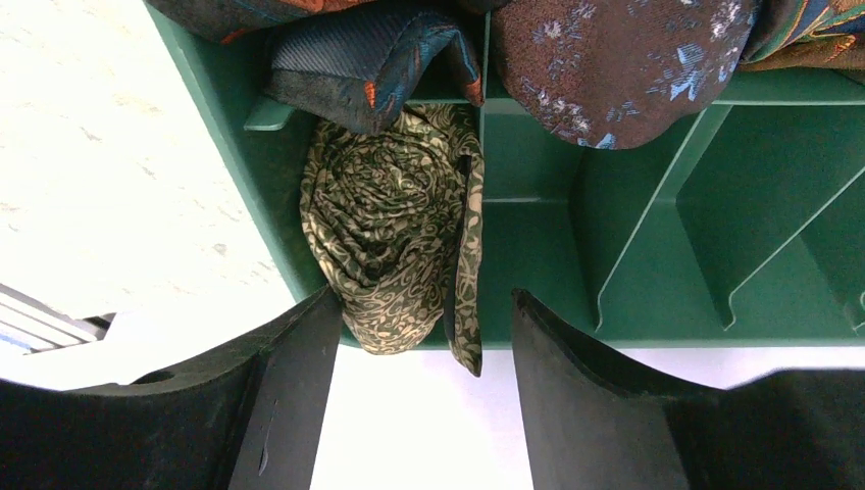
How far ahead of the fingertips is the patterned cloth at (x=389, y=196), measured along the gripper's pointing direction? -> About 13 mm along the axis.
